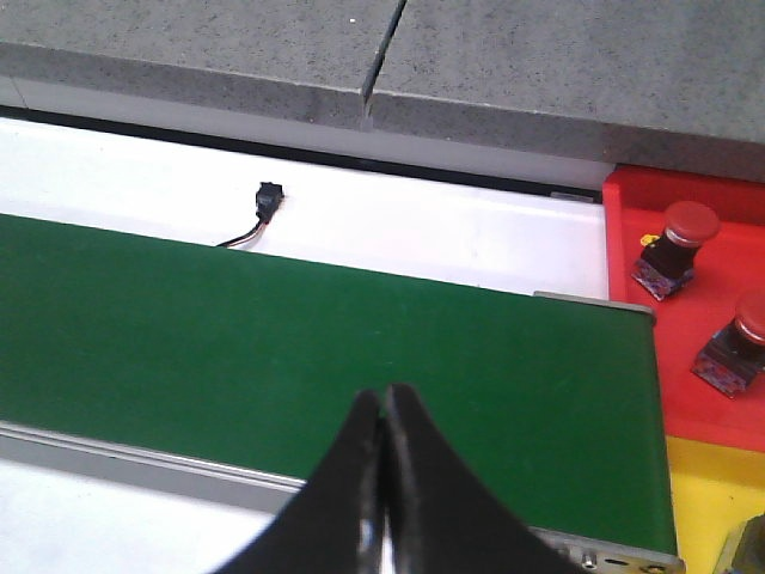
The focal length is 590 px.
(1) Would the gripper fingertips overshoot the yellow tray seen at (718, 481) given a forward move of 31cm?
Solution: Yes.
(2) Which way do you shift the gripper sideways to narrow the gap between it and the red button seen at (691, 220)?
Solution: Right.
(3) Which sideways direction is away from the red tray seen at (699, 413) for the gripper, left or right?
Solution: Left.
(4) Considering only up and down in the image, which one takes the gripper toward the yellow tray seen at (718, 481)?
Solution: Down.
